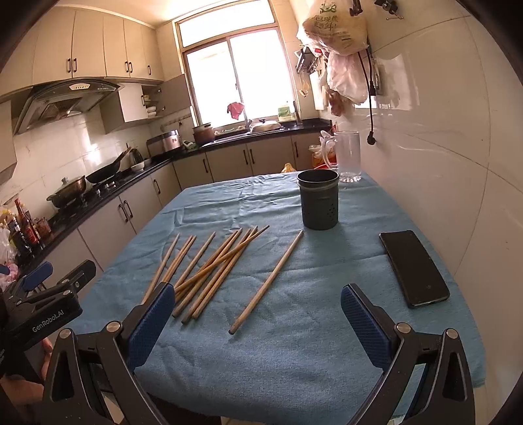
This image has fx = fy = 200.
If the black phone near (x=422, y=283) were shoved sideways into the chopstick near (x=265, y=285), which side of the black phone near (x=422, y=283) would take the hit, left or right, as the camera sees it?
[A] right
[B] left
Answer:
B
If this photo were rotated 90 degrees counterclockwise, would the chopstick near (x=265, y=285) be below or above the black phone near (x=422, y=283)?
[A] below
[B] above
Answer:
A
